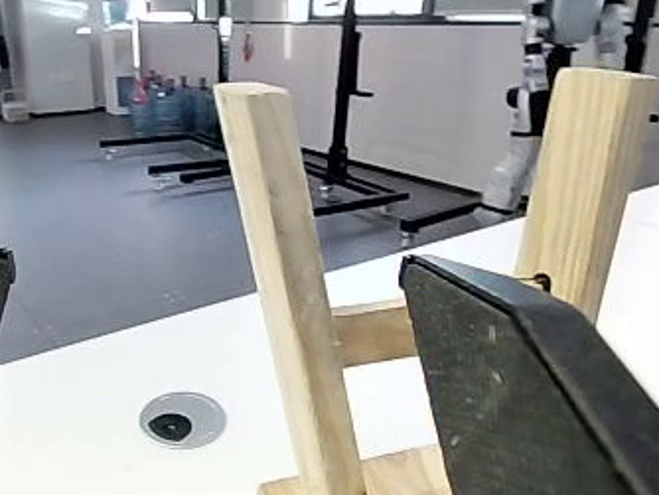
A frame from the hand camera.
Input: What distance is there between the surface at 399,486 and the surface at 115,363 (inches)? Just the number.
Output: 9.0
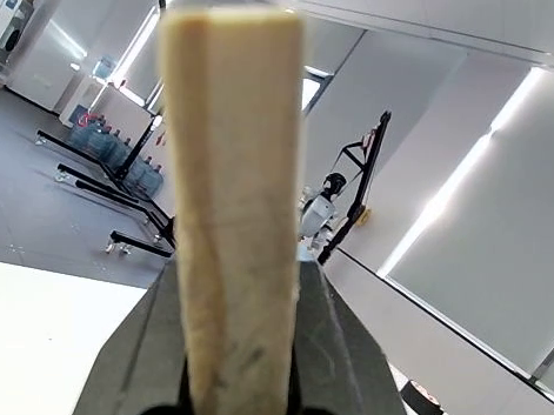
Input: What distance is there between the surface at 142,301 and the surface at 99,372 (inches)? Just the number.
Output: 0.5
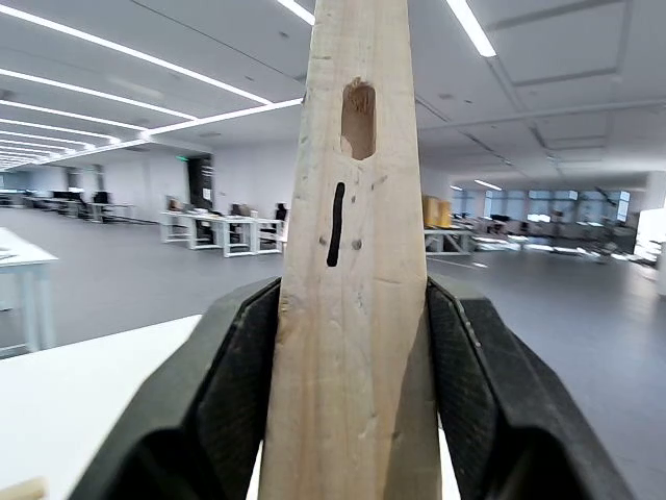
Input: What distance is there between the held leg located at 354,260 and the surface at 427,371 (inches)? Just the number.
Output: 1.4
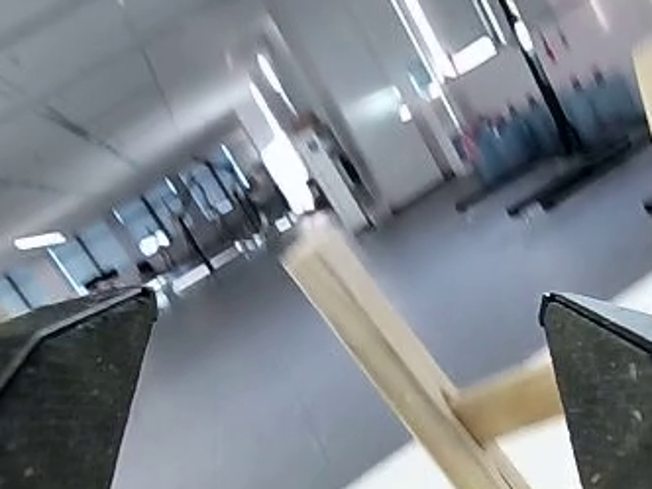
Input: What distance is there between the surface at 77,411 and the legs located at 411,381 (inches)? Just the number.
Output: 6.0
